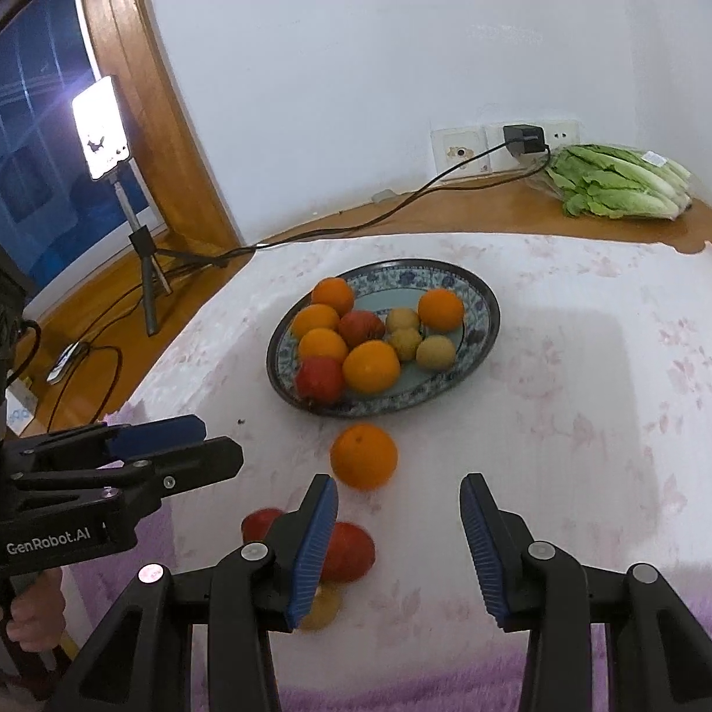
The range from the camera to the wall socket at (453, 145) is 45.5 centimeters.
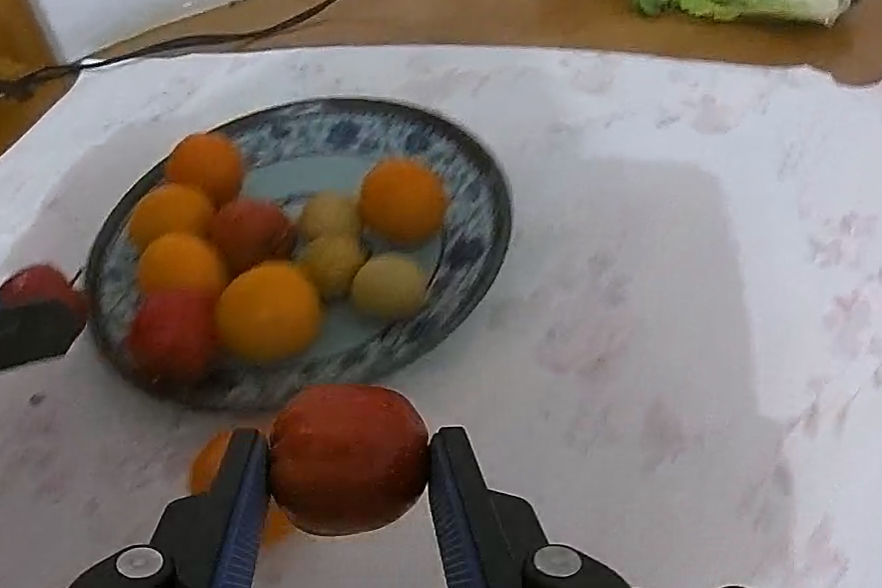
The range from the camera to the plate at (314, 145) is 29.2 centimeters.
